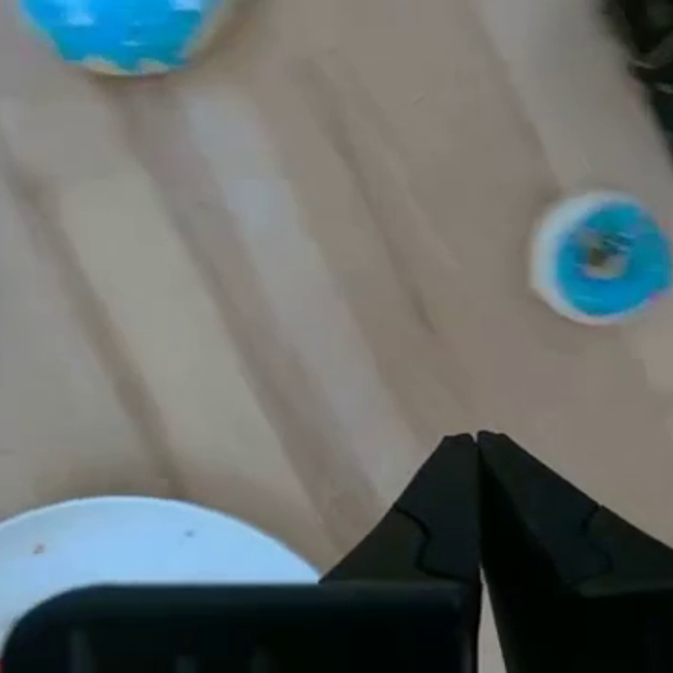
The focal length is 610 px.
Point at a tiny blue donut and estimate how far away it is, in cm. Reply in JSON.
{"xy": [601, 245], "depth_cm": 22.2}
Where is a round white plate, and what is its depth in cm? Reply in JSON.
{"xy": [98, 541], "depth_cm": 23.1}
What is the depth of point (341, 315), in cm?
23.7
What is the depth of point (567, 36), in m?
0.235
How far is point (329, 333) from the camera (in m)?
0.237
